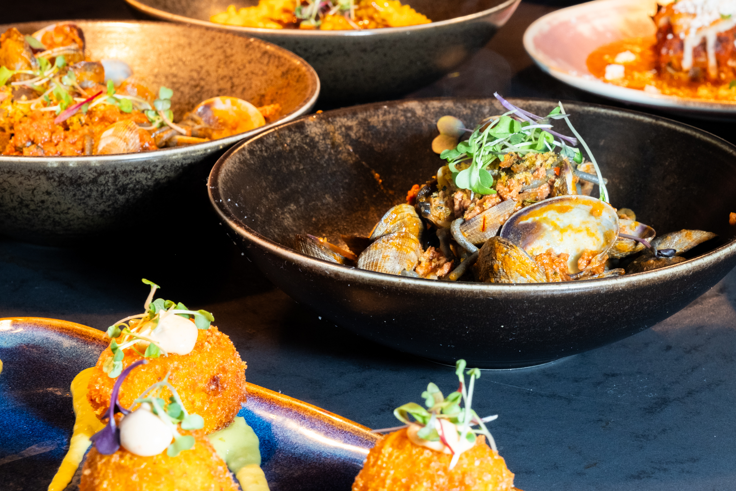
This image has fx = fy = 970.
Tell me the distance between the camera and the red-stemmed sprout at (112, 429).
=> Approximately 27.7cm
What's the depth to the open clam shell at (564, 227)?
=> Approximately 37.4cm
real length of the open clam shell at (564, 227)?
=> Approximately 4.5cm
